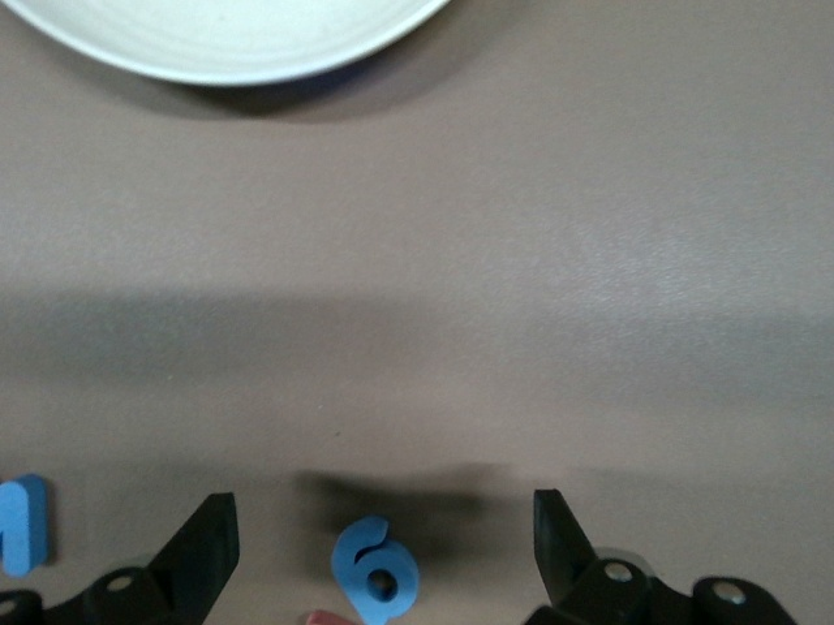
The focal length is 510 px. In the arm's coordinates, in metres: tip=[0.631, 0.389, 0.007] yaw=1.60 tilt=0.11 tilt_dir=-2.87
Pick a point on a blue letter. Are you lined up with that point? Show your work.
Blue letter: pixel (374, 569)
Where the gripper would land: (389, 487)
Error right in the image ≈ -0.005 m
Error up in the image ≈ -0.025 m
Image right, in the arm's axes = (cos(yaw), sin(yaw)) = (cos(1.60), sin(1.60)) = (-0.029, 1.000)
Image up, in the arm's axes = (-sin(yaw), cos(yaw)) = (-1.000, -0.029)
Move = error right × image right + error up × image up = -0.005 × (-0.029, 1.000) + (-0.025) × (-1.000, -0.029) = (0.025, -0.004) m
Target = tip + move = (0.631, 0.389) + (0.025, -0.004) = (0.656, 0.385) m
Length of the move = √(0.025² + (-0.004)²) = 0.025 m
Lined up (within 0.02 m)? 0.025 ≥ 0.02, so no
